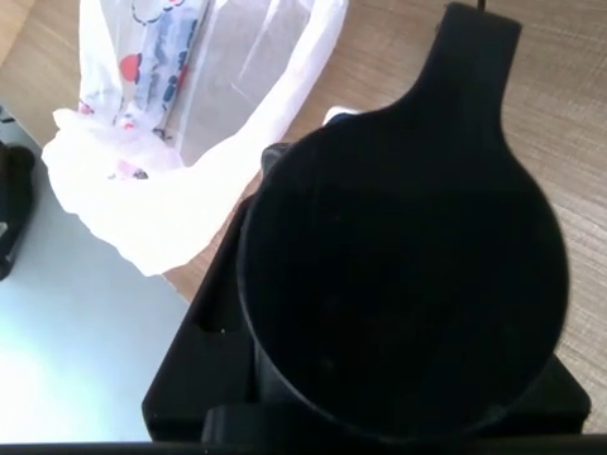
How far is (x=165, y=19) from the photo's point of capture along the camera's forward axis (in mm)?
404

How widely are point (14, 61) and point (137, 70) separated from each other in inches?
14.41

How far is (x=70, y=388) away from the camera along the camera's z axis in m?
1.488

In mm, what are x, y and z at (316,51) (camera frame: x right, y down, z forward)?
(9, -121, 282)

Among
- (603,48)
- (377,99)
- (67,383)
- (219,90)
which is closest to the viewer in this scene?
(603,48)

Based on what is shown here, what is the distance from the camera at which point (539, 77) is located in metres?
0.258

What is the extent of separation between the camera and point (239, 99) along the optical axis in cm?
38.0

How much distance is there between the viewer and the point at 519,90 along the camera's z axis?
26.3 cm

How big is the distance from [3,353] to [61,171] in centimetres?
190.9

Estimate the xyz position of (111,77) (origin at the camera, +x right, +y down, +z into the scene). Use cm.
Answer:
(-19.3, -15.1, 41.0)

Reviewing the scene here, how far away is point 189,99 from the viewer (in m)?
0.408

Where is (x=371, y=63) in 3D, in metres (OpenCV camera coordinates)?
(0.052, -0.127, 0.319)

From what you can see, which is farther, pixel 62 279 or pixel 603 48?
pixel 62 279

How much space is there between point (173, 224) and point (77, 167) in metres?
0.085

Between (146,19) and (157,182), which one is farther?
(146,19)

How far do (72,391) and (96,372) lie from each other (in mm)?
151

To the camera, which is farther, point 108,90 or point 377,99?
point 108,90

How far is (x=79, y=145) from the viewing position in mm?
328

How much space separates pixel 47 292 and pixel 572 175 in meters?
1.881

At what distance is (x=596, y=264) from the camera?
225 millimetres

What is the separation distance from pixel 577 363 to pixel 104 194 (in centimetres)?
30.9

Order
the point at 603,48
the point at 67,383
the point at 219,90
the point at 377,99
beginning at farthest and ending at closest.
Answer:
1. the point at 67,383
2. the point at 219,90
3. the point at 377,99
4. the point at 603,48

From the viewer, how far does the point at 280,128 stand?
29.4 centimetres
